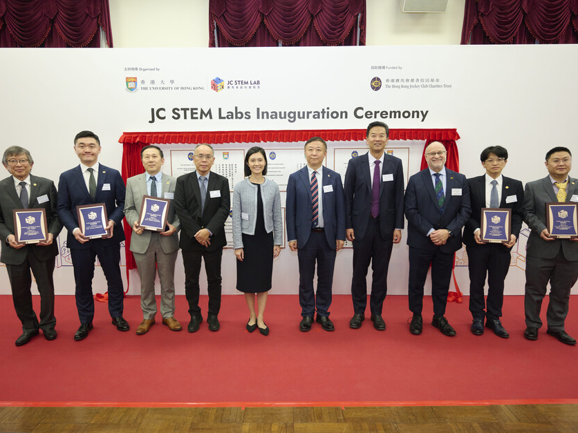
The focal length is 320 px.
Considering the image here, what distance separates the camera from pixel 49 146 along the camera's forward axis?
411cm

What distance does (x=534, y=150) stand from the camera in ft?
13.8

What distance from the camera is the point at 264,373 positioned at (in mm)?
2621

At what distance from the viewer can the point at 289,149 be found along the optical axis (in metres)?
4.19

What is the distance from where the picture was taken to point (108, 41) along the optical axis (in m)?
4.85

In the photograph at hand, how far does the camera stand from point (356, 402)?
2.30m

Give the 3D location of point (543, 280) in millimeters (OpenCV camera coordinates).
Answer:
(2506, 626, 3203)

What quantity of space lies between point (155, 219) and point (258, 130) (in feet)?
5.89

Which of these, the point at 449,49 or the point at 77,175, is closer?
the point at 77,175

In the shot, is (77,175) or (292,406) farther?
(77,175)

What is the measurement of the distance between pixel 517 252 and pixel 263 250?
11.8ft

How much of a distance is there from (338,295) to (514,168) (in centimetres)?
285

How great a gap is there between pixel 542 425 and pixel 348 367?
1.30m

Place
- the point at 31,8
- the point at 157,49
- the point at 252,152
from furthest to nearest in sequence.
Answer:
the point at 31,8 → the point at 157,49 → the point at 252,152

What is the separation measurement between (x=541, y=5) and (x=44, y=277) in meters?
7.44

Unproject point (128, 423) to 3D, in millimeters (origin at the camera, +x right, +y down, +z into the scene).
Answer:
(-1059, 1365, 2081)

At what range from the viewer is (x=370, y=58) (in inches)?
159

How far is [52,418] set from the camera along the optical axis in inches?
83.7

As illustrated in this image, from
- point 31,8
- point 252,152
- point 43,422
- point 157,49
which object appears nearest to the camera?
point 43,422

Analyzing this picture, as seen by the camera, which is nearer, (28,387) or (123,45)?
(28,387)

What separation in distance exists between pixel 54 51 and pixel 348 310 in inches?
192

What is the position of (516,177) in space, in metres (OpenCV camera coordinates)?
(2.99, -0.52, 4.28)

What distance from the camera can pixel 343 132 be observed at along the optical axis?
4.09 metres
